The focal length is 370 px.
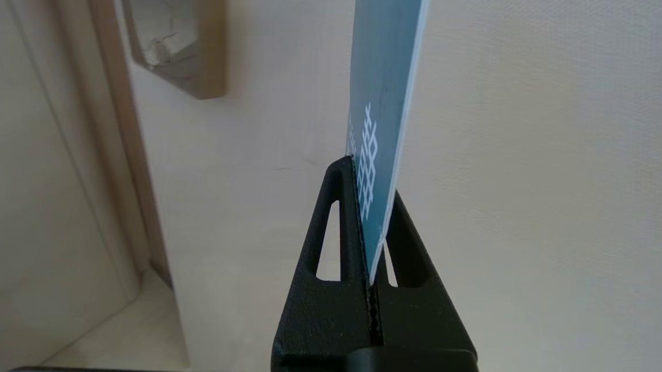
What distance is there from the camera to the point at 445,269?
204mm

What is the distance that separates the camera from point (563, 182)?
14.4cm

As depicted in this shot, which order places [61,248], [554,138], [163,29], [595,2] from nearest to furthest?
[595,2], [554,138], [163,29], [61,248]

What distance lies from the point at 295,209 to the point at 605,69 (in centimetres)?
18.3

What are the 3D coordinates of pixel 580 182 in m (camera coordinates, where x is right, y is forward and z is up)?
(0.093, 0.140, 0.001)

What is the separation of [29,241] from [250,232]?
0.58 meters

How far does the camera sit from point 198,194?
1.069ft

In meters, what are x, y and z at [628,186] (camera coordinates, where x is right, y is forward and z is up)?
(0.104, 0.132, 0.000)

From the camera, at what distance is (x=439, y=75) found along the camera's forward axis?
0.486 ft

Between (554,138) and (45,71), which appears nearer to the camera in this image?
(554,138)

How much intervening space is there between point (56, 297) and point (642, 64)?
3.184 feet

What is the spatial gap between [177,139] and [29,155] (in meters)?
0.44

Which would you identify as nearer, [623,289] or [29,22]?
[623,289]

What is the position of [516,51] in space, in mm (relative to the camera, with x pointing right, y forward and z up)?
(63, 129, 46)

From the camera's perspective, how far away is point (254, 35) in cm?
19.1

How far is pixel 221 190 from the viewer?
0.30 meters

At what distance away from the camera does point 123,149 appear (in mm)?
707

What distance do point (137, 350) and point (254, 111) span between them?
90.9cm

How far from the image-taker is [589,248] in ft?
0.50

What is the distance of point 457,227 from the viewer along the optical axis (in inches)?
7.23

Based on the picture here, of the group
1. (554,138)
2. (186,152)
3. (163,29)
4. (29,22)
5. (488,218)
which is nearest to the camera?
(554,138)

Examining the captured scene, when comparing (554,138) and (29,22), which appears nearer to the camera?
(554,138)
